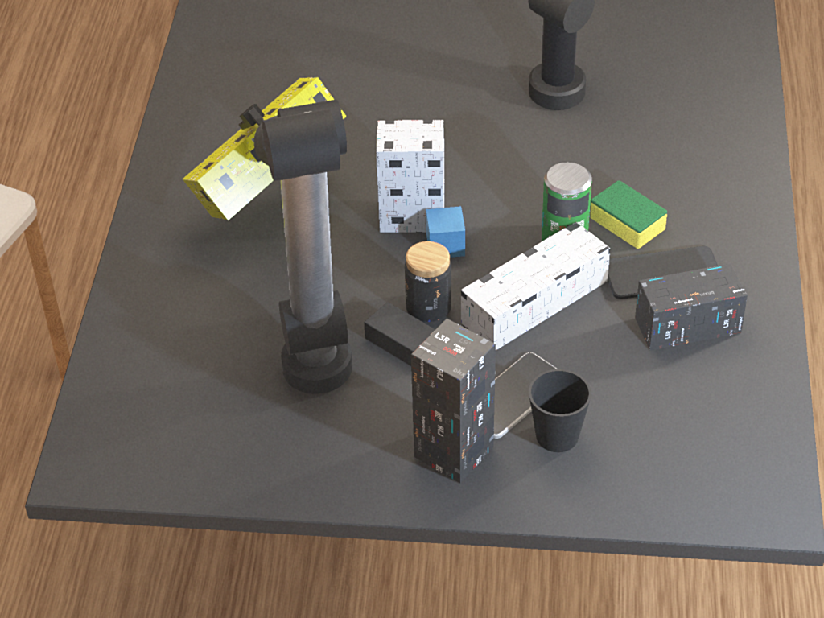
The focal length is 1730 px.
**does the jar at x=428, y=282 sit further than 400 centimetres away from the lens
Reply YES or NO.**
NO

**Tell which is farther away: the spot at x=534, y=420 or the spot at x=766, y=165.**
the spot at x=766, y=165

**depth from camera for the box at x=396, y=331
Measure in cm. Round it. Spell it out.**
two hundred thirty-two centimetres

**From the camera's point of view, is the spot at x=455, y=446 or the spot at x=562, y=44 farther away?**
the spot at x=562, y=44

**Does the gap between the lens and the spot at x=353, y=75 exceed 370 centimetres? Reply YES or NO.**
NO

